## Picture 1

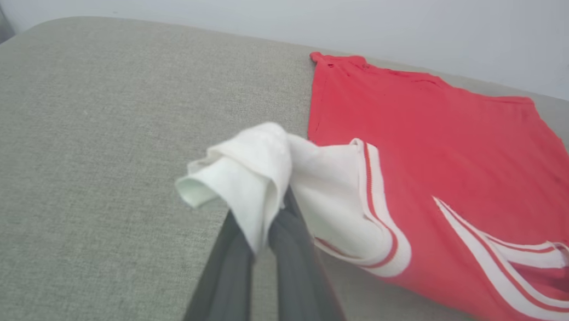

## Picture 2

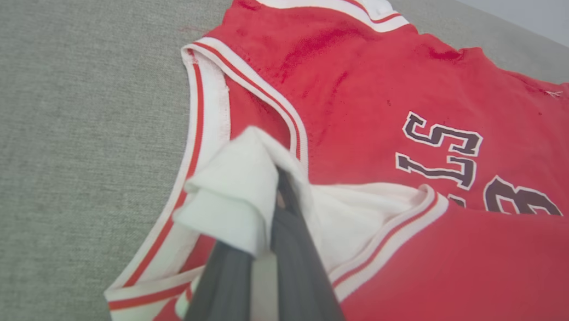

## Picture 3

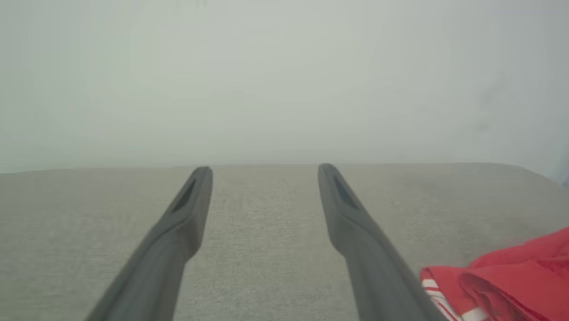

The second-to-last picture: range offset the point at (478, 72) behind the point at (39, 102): 4.7 in
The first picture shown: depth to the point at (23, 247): 6.6 in
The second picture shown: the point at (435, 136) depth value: 8.2 in
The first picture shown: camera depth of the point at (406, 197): 9.8 in
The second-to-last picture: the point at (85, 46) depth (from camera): 6.3 in
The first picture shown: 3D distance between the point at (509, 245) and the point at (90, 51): 19.6 in
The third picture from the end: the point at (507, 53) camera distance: 25.2 in
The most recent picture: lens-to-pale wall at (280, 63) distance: 22.3 in
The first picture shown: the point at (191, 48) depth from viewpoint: 14.6 in
